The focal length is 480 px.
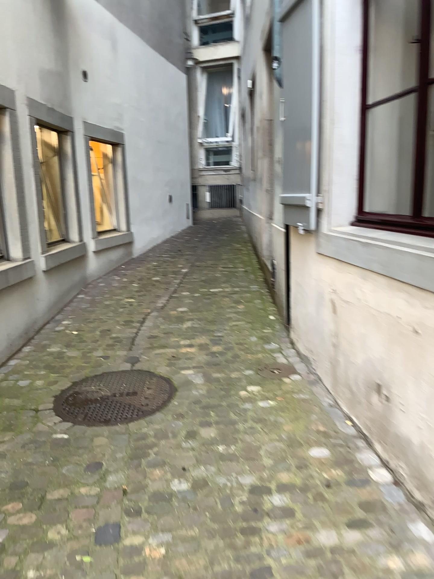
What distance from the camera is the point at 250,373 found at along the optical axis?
3238 mm

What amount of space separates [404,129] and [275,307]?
2.08 m

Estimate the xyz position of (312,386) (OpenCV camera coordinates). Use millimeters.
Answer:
(599, 647, 3014)

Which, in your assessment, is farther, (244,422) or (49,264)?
(49,264)

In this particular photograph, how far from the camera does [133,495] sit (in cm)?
207

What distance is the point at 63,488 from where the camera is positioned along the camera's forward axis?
2.13 metres

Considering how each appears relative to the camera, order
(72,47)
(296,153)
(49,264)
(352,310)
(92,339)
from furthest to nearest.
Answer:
(72,47) > (49,264) > (92,339) > (296,153) > (352,310)

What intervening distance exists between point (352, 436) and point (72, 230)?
11.6 feet

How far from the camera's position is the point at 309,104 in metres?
2.87

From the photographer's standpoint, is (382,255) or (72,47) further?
(72,47)

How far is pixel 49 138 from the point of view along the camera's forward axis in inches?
177

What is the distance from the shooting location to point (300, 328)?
3.52m

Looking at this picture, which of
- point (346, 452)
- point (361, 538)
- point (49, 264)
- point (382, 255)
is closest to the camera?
point (361, 538)

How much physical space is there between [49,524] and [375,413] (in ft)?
4.95

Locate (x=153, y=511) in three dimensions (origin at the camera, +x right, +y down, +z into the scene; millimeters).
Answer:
(-255, 932, 1974)

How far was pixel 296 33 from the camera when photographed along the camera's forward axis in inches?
113

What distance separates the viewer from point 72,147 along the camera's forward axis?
4887mm

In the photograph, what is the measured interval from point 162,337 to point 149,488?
1936 mm

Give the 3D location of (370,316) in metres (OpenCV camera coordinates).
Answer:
(0.73, 0.16, 2.28)

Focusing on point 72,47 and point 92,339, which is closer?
point 92,339

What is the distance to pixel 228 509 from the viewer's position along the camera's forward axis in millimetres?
1970

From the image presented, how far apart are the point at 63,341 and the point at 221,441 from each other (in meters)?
1.97

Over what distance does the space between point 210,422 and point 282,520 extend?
80 cm
